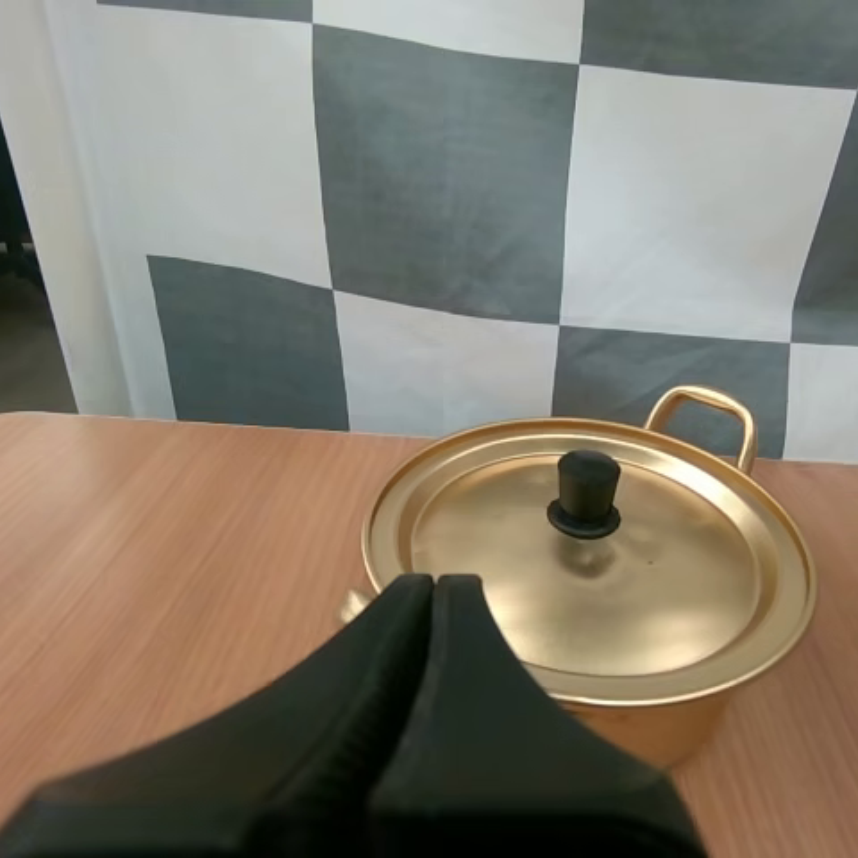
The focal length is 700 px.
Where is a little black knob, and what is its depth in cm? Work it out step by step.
Location: (583, 494)
Edge pixels: (582, 539), (585, 451)
Span in the image = sqrt((585 - 582)^2 + (539 - 451)^2) = 88 px
Actual span: about 3.3 cm
Distance = focal length * actual span / span in the image = 700 * 3.3 / 88 = 26.2 cm
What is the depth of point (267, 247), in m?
0.468
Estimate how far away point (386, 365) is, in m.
0.489
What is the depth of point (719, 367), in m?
0.462
